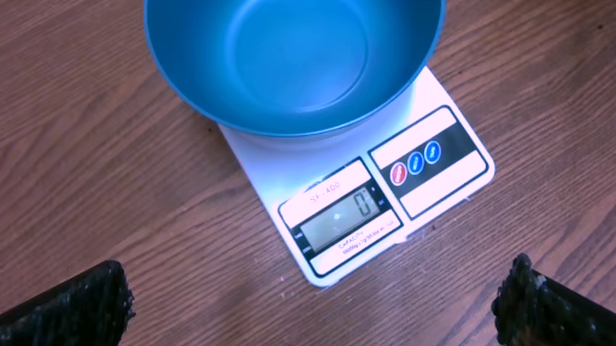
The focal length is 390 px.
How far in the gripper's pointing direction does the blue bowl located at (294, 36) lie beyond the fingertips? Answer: 8.5 in.
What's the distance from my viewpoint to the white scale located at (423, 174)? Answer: 10.7 in.
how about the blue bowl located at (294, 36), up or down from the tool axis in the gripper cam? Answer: Up.
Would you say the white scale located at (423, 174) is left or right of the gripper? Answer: Right.
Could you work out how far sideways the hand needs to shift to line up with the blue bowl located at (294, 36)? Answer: 0.7 in to the left.
